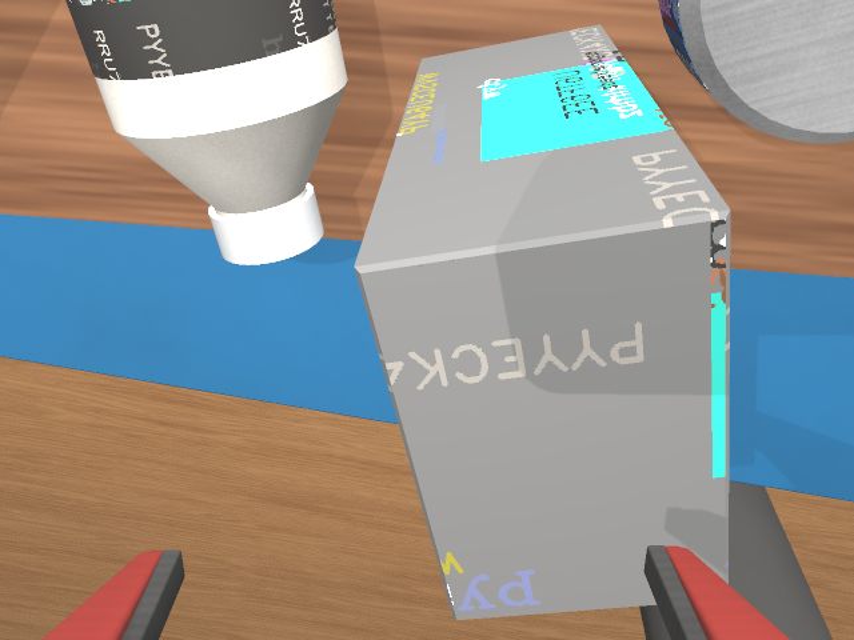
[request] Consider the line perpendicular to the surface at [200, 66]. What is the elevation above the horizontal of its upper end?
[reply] Around 79 degrees.
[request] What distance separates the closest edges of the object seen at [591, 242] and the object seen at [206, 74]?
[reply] Around 1.7 cm.
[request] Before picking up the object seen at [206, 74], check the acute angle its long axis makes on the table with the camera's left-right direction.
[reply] Around 81 degrees.
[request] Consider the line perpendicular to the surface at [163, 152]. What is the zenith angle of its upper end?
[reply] Around 41 degrees.
